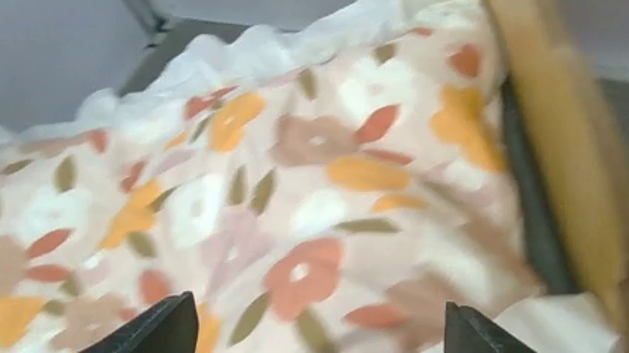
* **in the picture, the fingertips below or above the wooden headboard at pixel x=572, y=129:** Below.
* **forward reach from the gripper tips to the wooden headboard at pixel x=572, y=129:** 0.146 m.
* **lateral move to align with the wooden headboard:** 0.115 m to the right.
